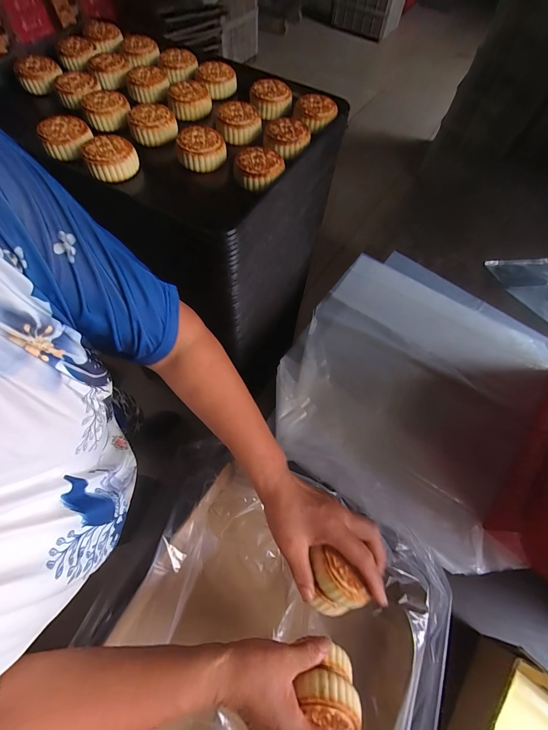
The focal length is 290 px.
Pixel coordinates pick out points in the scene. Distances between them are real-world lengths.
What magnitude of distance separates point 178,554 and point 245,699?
17.6 centimetres

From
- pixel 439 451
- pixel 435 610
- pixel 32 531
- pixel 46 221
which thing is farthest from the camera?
pixel 439 451

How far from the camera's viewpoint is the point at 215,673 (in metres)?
0.287

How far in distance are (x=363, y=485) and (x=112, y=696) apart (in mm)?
405

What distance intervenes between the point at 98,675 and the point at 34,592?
116 mm

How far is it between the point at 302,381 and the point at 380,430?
0.588ft

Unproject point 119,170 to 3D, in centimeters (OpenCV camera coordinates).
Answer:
(-22.9, -28.9, 43.5)

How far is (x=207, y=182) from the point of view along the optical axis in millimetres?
464

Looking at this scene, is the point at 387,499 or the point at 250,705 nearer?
the point at 250,705

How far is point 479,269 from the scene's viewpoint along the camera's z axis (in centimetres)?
78.4

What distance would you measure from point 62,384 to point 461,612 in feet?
2.126

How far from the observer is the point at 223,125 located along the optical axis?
49.2cm

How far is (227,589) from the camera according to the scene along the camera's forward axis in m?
0.458

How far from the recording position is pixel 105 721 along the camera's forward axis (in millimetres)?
250

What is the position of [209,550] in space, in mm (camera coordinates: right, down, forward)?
(-106, 306, 482)

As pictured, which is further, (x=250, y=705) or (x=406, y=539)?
(x=406, y=539)

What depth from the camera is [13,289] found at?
0.632ft

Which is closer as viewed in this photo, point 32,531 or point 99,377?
point 32,531

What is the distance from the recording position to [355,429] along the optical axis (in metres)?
0.570

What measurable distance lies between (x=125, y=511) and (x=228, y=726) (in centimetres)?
31.7

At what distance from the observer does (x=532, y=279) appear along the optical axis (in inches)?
27.50

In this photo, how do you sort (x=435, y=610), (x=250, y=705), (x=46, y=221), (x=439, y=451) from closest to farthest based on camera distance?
(x=46, y=221), (x=250, y=705), (x=435, y=610), (x=439, y=451)

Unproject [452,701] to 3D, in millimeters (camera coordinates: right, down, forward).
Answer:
(246, 465, 404)
